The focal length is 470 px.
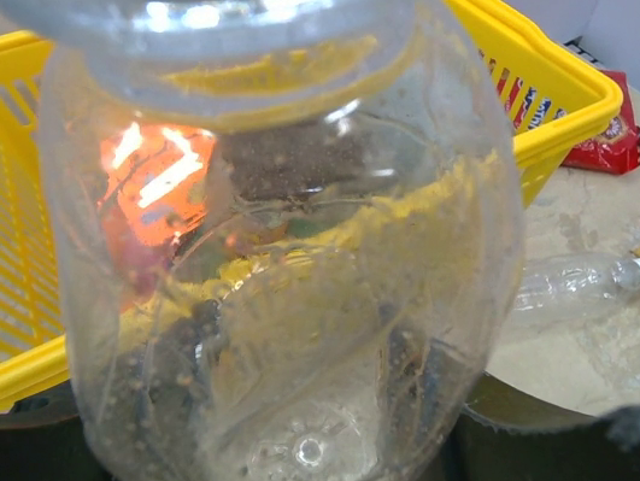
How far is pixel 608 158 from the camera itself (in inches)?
23.00

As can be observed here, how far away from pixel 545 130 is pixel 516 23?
0.439 feet

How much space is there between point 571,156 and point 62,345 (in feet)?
1.969

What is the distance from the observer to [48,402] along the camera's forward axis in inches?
3.03

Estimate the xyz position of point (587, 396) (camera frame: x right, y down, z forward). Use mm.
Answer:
(252, 146, 436)

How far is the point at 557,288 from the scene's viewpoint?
0.490 m

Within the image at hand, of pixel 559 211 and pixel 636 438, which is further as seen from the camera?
pixel 559 211

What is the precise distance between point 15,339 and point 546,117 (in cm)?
40.7

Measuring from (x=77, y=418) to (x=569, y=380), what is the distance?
0.482m

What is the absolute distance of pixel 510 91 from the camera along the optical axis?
39.9 cm

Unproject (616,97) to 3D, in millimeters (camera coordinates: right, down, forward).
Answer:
(205, -99, 318)

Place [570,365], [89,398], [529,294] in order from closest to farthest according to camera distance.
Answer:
[89,398] < [570,365] < [529,294]

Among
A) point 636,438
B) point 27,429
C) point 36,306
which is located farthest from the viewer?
point 36,306

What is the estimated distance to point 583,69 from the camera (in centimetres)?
33.6

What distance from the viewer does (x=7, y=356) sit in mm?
261

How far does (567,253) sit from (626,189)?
0.481ft

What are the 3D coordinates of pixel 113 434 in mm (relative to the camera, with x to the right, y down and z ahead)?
(-31, 29, 71)

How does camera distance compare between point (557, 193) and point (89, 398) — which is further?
point (557, 193)

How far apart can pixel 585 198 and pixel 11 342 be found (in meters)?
0.607

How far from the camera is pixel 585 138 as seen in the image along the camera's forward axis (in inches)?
12.60

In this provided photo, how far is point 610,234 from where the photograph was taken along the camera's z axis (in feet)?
1.790

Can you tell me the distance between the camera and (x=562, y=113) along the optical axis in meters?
0.358

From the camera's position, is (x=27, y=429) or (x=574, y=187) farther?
(x=574, y=187)
